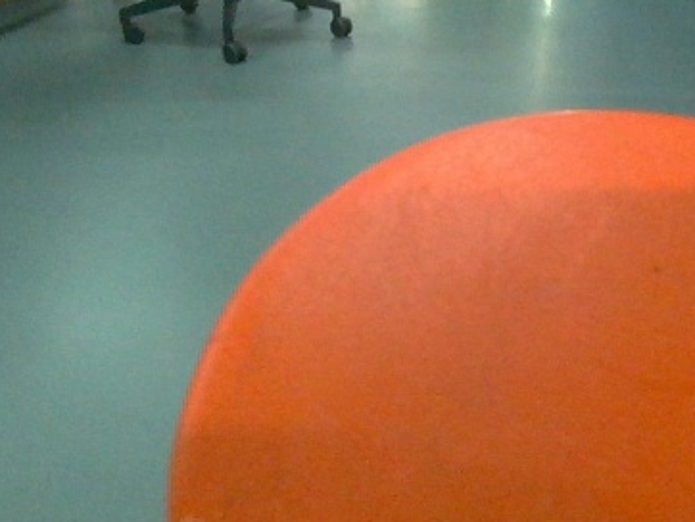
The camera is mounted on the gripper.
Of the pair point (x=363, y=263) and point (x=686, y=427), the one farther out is point (x=363, y=263).
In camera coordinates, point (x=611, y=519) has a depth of 2.5 inches.
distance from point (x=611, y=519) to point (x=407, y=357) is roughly 1.0 inches
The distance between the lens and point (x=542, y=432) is 2.7 inches.
